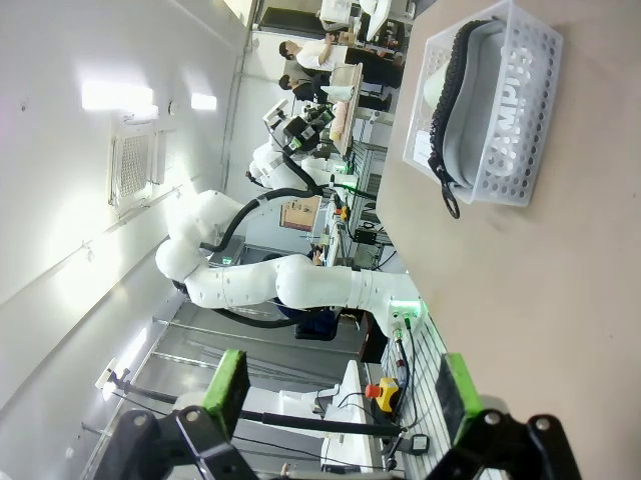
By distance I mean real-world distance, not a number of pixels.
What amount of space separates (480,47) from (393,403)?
769mm

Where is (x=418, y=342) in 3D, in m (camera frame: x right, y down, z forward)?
(0.233, 0.205, 0.782)

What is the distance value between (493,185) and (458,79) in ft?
0.376

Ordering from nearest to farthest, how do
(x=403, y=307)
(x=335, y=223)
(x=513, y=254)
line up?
(x=513, y=254), (x=403, y=307), (x=335, y=223)

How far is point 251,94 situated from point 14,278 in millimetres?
4120

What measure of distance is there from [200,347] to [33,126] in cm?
254.1

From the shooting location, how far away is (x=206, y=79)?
13.420 ft

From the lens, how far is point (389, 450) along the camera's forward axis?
72.9 centimetres

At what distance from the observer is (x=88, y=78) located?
2.106 meters

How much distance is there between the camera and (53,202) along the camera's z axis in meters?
2.022

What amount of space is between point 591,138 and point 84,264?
9.821 feet

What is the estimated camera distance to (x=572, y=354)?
26.0 cm

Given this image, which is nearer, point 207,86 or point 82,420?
point 82,420

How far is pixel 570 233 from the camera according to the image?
0.284m

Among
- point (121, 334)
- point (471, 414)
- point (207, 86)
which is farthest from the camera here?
point (207, 86)

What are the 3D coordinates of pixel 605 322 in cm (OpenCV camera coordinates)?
(23.1, 5.7, 22.1)

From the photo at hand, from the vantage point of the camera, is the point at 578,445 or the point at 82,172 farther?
the point at 82,172

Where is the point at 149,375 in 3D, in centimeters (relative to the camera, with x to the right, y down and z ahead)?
(-156.0, 117.8, 309.3)

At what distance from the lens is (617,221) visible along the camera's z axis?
215 mm

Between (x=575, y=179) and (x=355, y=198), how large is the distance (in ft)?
4.784

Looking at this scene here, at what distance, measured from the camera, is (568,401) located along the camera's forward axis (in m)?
0.250

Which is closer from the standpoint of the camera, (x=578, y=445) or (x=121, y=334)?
(x=578, y=445)

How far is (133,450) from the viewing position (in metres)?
0.079
